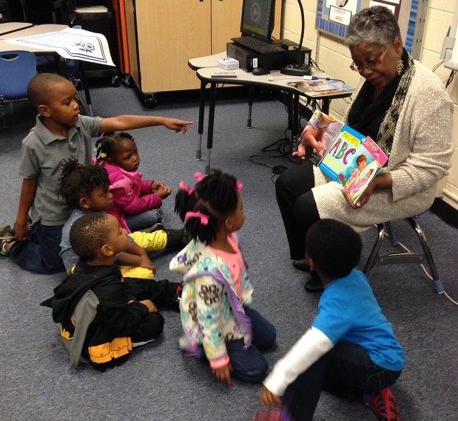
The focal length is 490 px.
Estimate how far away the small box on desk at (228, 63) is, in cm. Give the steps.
Opposite edges: (216, 64), (239, 64)
Real size ≈ 14.2 cm
Size in the image = 239 − 216 = 23 px
Depth = focal length × real size ÷ size in the image = 490 × 14.2 ÷ 23 = 302.5 cm
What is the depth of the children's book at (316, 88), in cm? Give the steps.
Opposite edges: (287, 82), (353, 90)
Real size ≈ 37.3 cm
Size in the image = √((353 − 287)² + (90 − 82)²) = 66 px
Depth = focal length × real size ÷ size in the image = 490 × 37.3 ÷ 66 = 276.9 cm
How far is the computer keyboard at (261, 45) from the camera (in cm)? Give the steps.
Opposite edges: (233, 38), (279, 52)
Real size ≈ 30.8 cm
Size in the image = √((279 − 233)² + (52 − 38)²) = 48 px
Depth = focal length × real size ÷ size in the image = 490 × 30.8 ÷ 48 = 314.4 cm
